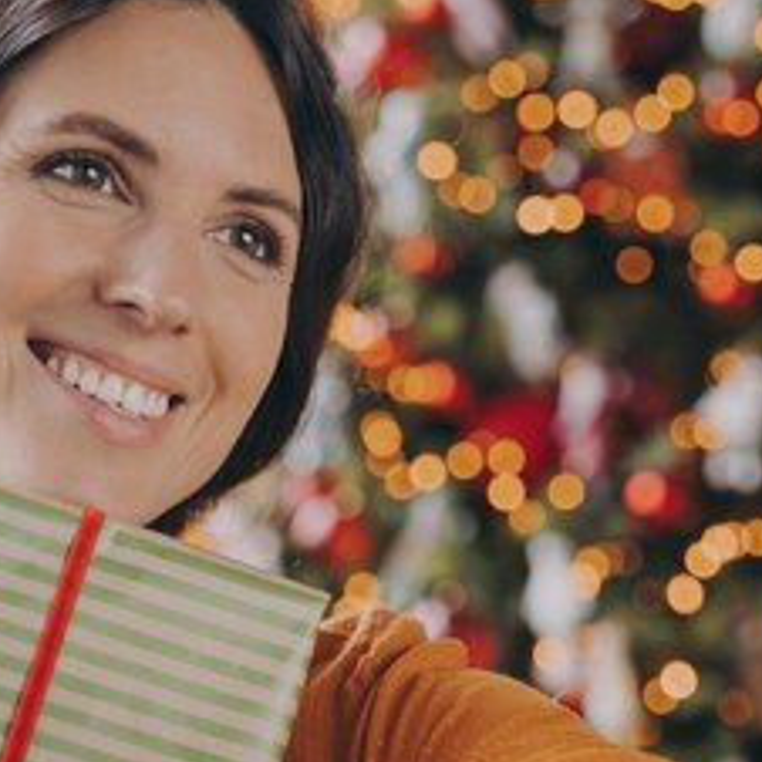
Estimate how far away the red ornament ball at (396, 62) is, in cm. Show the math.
Edges: (371, 68), (431, 68)
Physical size: about 8.8 cm
Size in pixels = 431 - 371 = 60 px
Focal length: about 2180 px
Depth = focal length * physical size / size in pixels = 2180 * 8.8 / 60 = 319.7 cm
